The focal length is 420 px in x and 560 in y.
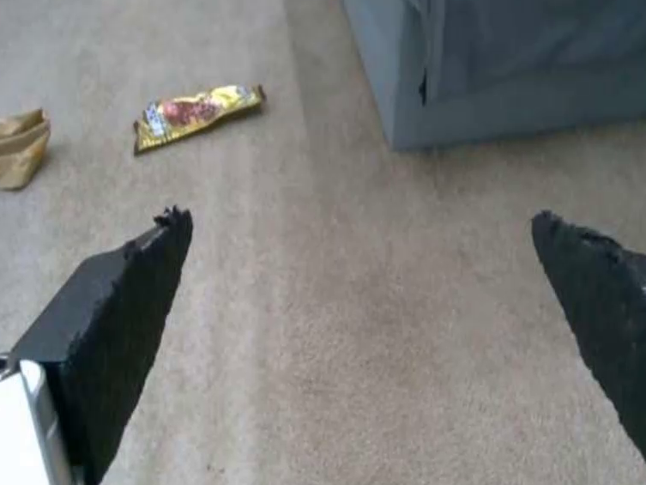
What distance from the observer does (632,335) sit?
86 millimetres

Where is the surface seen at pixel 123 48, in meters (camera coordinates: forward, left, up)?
(0.786, 0.376, 0.275)

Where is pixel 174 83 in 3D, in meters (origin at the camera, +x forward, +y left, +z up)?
(0.717, 0.253, 0.205)

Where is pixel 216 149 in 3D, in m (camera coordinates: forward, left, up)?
(0.619, 0.156, 0.103)

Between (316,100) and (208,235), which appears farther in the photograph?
(316,100)

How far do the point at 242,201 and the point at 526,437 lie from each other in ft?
1.266

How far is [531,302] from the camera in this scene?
45.9cm

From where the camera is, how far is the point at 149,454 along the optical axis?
392mm

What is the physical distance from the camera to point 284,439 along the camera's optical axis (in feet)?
1.294

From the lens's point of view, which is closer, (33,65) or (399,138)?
(399,138)

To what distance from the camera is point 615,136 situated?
0.600 metres

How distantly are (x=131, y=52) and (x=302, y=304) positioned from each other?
552 mm

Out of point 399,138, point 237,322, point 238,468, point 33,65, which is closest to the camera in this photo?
point 238,468

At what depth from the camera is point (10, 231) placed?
1.801 feet

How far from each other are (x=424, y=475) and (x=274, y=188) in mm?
328

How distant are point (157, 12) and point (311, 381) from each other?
71.9cm

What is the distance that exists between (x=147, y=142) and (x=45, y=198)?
0.145m

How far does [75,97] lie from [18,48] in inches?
8.41

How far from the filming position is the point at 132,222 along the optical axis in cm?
54.8

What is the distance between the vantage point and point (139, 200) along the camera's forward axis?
0.568 m

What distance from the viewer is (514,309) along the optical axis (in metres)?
0.457

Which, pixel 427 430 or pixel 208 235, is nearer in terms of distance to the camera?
pixel 427 430

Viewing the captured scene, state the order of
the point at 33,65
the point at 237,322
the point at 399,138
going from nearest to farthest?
1. the point at 237,322
2. the point at 399,138
3. the point at 33,65
